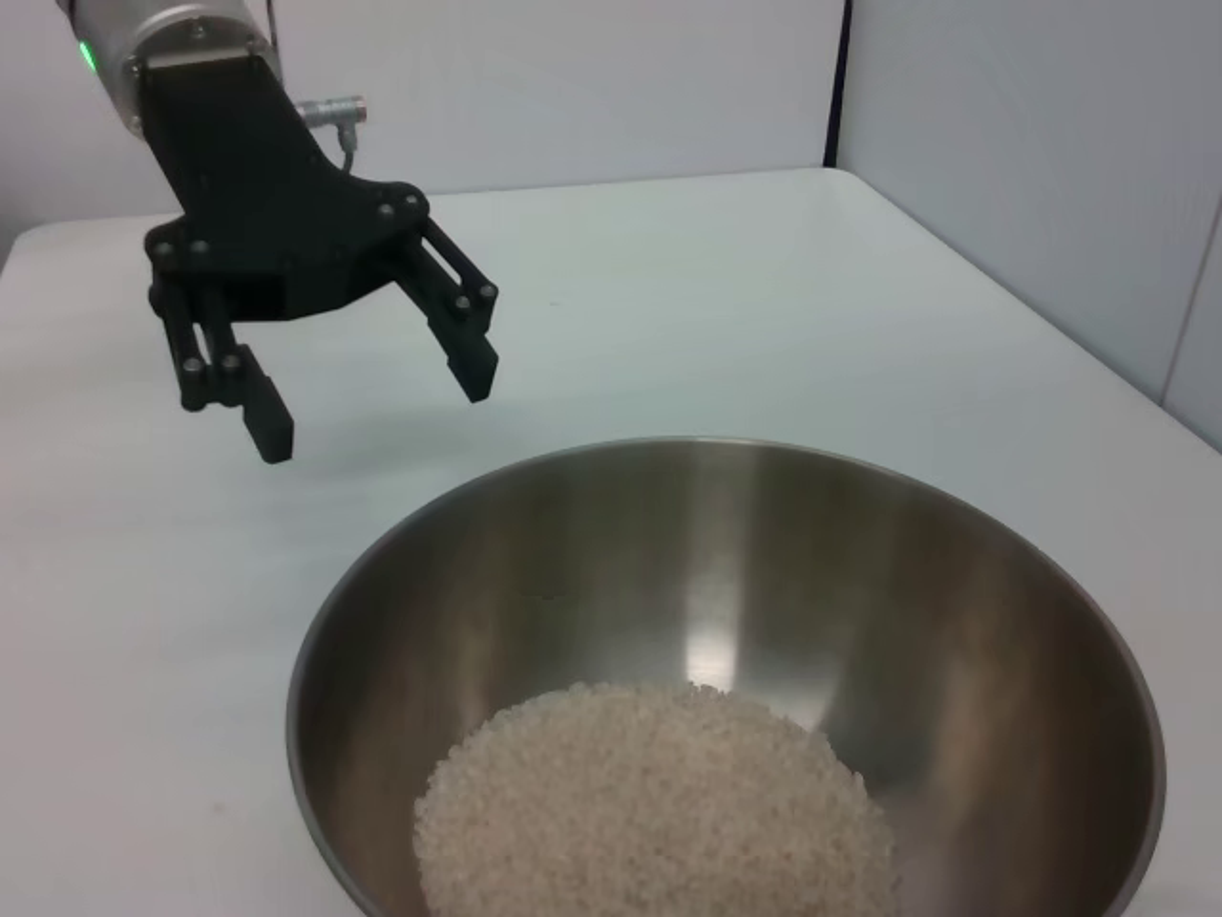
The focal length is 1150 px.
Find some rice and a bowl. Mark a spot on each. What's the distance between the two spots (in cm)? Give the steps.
Rice: at (650, 805), depth ~ 37.6 cm
Bowl: at (764, 554), depth ~ 40.7 cm
Difference across the image ~ 8.9 cm
Depth difference = 40.7 - 37.6 = 3.1 cm
Distance = sqrt(difference across the image**2 + depth difference**2) = sqrt(8.9**2 + 3.1**2) = 9.4 cm
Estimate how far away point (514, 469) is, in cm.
38.9
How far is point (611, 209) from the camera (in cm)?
83.0
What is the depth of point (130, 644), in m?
0.43
